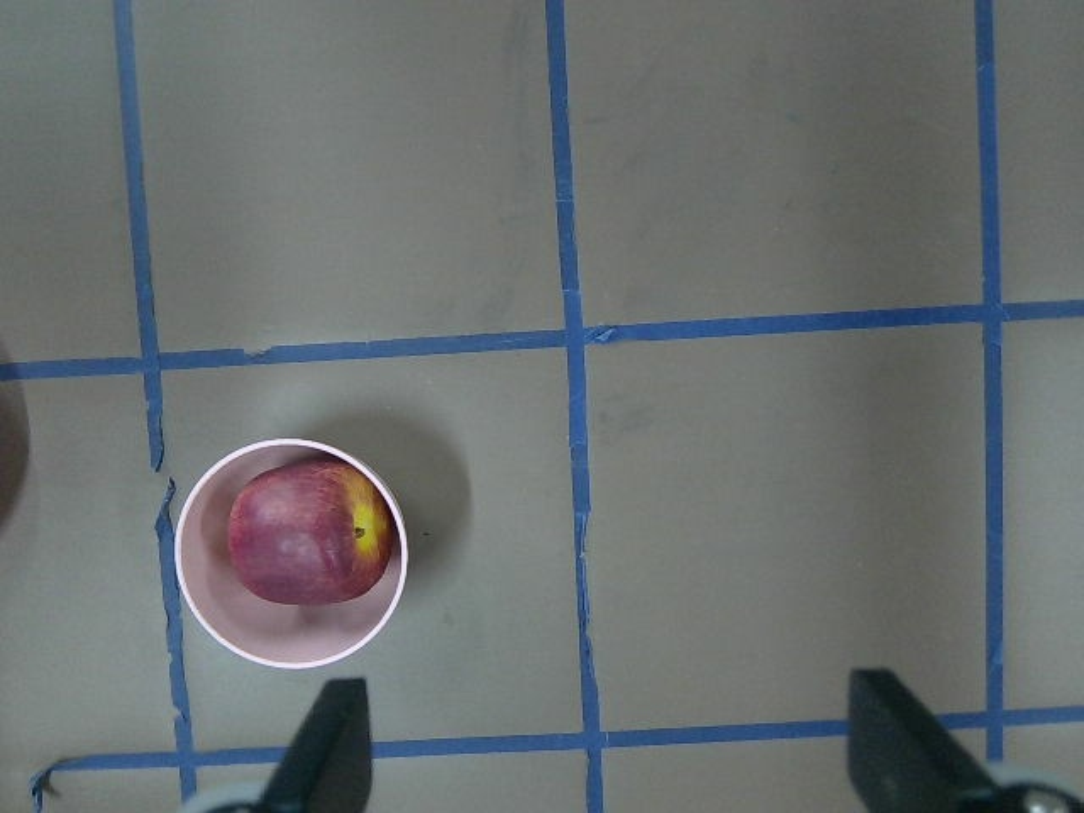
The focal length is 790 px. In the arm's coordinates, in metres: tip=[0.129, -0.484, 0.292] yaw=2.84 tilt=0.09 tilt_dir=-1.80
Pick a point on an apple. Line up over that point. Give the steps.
Apple: at (310, 520)
Spot straight below the gripper: (575, 504)
Error right in the picture: about -0.130 m
Error up in the picture: about 0.004 m
Picture right, in the arm's axes = (cos(yaw), sin(yaw)) = (cos(2.84), sin(2.84)) = (-0.955, 0.297)
Picture up, in the arm's axes = (-sin(yaw), cos(yaw)) = (-0.297, -0.955)
Move = error right * picture right + error up * picture up = -0.130 * (-0.955, 0.297) + 0.004 * (-0.297, -0.955) = (0.123, -0.042) m
Target = tip + move = (0.129, -0.484) + (0.123, -0.042) = (0.252, -0.526) m
Distance to move = sqrt(0.123^2 + (-0.042)^2) = 0.130 m
Lined up already (within 0.02 m)? 0.130 >= 0.02, so no
